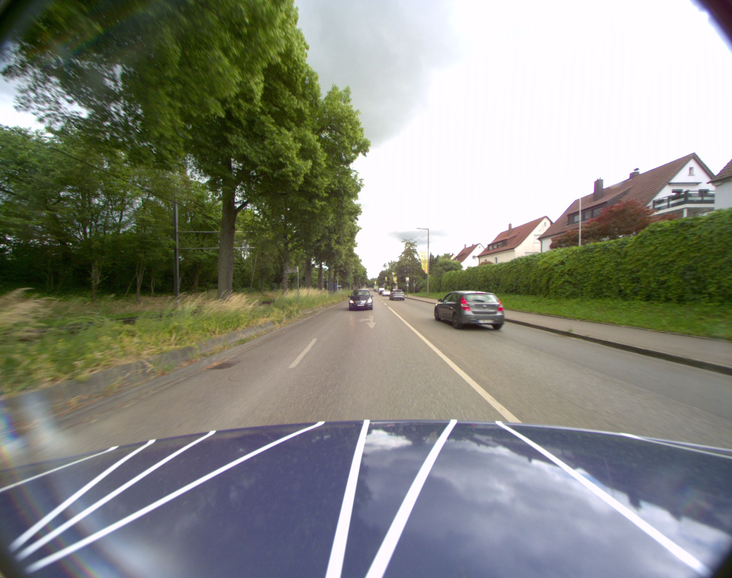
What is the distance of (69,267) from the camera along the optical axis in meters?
19.5

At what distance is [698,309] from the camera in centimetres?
854

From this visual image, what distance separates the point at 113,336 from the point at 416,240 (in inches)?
2517

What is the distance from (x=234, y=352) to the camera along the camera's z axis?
6.71 meters

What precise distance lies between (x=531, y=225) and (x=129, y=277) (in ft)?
169

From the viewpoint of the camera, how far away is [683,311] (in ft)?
29.5

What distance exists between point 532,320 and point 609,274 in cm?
411

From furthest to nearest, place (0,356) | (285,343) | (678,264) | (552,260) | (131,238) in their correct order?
1. (131,238)
2. (552,260)
3. (678,264)
4. (285,343)
5. (0,356)

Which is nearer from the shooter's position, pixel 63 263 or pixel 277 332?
pixel 277 332

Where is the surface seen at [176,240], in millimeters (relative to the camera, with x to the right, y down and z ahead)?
(-18153, -4871, 24376)

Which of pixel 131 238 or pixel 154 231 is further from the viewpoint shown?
pixel 154 231

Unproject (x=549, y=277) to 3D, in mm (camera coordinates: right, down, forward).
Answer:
(10999, -846, 15493)

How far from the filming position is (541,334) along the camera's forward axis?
9503 millimetres

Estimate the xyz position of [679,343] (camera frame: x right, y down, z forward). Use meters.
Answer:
(8.42, 1.40, 6.94)

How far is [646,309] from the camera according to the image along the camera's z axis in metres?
10.0

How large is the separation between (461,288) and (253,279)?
107 feet

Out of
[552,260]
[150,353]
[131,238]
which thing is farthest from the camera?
[131,238]

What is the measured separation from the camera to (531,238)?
38970 millimetres

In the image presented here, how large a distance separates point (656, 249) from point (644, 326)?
345 centimetres

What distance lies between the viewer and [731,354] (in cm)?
587

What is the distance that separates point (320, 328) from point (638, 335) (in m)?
11.1

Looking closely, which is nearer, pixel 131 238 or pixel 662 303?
pixel 662 303

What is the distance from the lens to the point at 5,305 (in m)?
3.85
